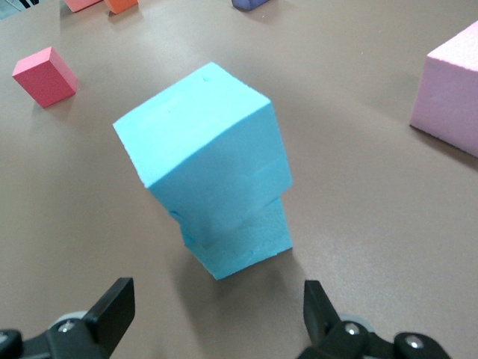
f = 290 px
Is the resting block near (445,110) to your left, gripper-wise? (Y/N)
N
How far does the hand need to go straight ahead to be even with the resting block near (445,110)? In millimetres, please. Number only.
63
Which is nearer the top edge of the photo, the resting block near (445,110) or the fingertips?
the resting block near (445,110)
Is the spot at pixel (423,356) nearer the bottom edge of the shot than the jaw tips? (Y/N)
Y
